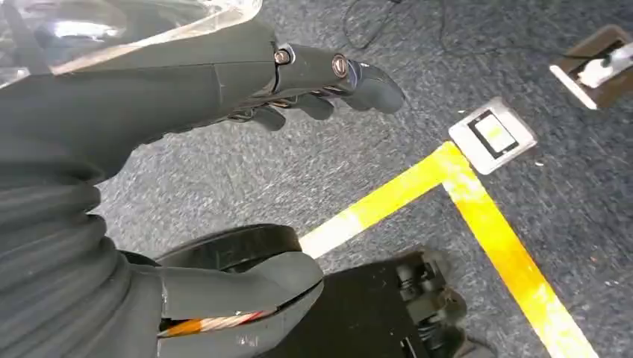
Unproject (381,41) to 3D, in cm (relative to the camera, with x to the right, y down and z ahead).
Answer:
(13.3, -33.7, 75.4)

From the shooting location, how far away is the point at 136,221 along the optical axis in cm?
97.6

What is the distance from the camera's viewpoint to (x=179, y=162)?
943 millimetres

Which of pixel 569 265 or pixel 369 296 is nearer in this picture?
pixel 369 296

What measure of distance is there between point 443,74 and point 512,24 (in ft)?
0.523

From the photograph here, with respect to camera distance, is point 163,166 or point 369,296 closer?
point 369,296

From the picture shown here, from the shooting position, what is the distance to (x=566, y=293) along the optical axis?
0.567 m

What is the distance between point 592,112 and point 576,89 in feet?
0.164

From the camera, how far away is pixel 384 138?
72.6 cm

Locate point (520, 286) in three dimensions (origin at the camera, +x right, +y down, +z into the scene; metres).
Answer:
(0.365, 0.190, 0.594)

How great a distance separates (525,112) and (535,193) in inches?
6.25

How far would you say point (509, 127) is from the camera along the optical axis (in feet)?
2.073

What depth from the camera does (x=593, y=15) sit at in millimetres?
601

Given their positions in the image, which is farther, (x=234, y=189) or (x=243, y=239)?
(x=234, y=189)

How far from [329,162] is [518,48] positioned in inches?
17.95

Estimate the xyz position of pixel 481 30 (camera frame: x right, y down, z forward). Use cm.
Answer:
(33.0, -32.6, 67.2)

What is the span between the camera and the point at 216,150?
2.956ft

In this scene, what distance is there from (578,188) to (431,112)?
0.304 meters

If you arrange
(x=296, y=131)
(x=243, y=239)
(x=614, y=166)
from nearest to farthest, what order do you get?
1. (x=243, y=239)
2. (x=614, y=166)
3. (x=296, y=131)

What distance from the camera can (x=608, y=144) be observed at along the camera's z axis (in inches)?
22.43

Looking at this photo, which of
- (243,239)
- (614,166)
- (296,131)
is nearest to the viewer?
(243,239)

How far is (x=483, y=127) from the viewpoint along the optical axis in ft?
2.133

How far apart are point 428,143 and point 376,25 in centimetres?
31.6
